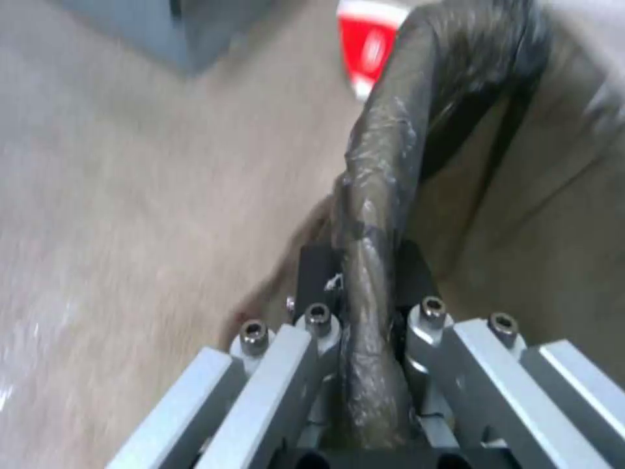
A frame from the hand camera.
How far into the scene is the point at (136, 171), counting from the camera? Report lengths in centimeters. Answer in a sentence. From the lens, the point at (136, 171) is about 45.8 centimeters away.
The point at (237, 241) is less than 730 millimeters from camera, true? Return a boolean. True
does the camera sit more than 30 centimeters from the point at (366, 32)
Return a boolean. True
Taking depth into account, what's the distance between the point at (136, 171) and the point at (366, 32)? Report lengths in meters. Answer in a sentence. The segment joining the point at (136, 171) and the point at (366, 32) has a length of 0.407 meters.
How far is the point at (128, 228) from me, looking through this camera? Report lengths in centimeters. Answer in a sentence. The distance between the lens and the point at (128, 228) is 41.3 centimeters.
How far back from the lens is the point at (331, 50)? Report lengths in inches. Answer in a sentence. The distance from the camera to the point at (331, 50) is 26.7 inches.
